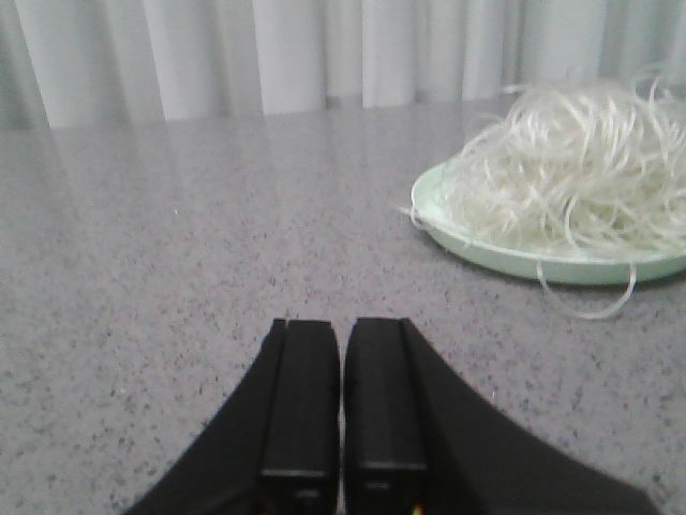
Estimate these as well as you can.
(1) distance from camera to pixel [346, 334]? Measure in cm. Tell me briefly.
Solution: 24.6 centimetres or so.
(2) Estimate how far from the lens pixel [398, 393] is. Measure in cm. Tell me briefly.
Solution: 9.1 centimetres, roughly.
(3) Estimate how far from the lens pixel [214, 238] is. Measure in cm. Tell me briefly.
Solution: 35.4 centimetres from the camera.
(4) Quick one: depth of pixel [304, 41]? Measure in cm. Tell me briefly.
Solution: Approximately 66.2 centimetres.
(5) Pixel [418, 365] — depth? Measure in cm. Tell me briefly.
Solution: It's 9.3 centimetres away.
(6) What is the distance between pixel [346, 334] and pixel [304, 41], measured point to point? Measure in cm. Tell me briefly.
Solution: Close to 50.9 centimetres.
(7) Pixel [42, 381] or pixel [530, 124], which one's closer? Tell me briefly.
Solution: The closer one is pixel [42, 381].
